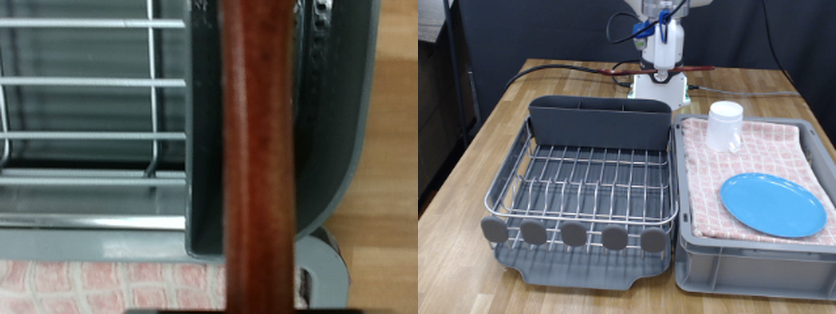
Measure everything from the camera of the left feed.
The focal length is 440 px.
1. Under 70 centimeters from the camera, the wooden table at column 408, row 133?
Yes.
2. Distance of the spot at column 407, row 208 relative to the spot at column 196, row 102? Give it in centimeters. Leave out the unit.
22.1
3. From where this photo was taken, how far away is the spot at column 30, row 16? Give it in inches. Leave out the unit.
9.8
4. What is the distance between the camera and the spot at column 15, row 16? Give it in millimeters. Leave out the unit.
250
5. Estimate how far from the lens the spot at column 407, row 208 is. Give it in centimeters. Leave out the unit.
30.1
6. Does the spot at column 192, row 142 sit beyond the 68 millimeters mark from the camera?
Yes.
